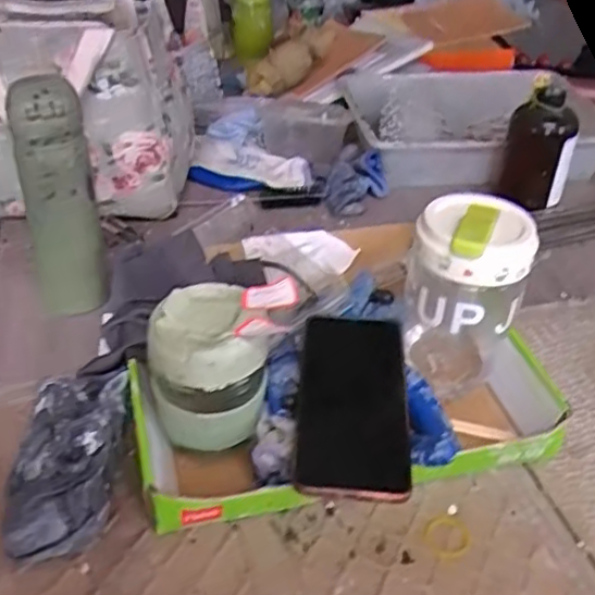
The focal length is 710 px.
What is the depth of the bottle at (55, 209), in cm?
64.4
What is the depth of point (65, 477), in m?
0.458
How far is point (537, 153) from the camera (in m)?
0.771
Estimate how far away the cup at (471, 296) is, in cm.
54.1
